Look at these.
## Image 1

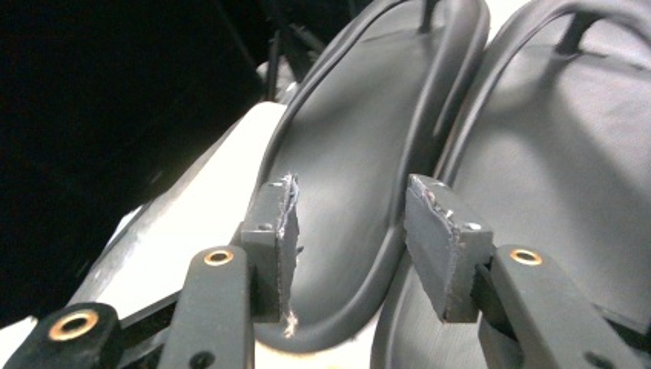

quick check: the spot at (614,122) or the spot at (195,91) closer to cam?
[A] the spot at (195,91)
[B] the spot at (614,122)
B

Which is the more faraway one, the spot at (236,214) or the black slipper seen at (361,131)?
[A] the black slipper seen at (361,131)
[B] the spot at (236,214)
B

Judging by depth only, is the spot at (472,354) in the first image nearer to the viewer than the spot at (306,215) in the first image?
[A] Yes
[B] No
A

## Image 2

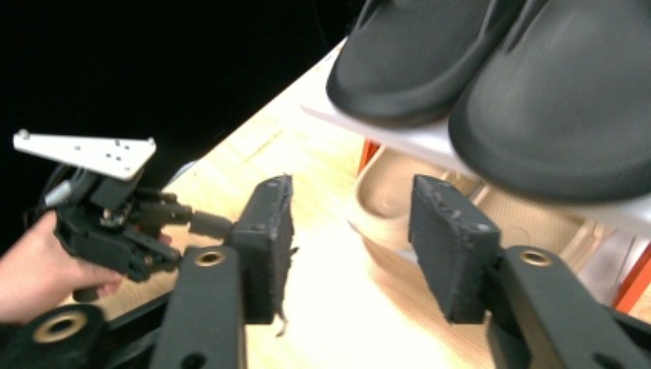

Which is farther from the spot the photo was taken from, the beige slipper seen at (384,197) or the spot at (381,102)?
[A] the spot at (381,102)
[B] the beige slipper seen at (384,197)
B

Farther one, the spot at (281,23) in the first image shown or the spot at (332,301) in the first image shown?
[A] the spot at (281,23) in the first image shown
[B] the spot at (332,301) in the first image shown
A

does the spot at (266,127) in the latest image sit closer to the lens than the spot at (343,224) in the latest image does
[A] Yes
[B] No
B

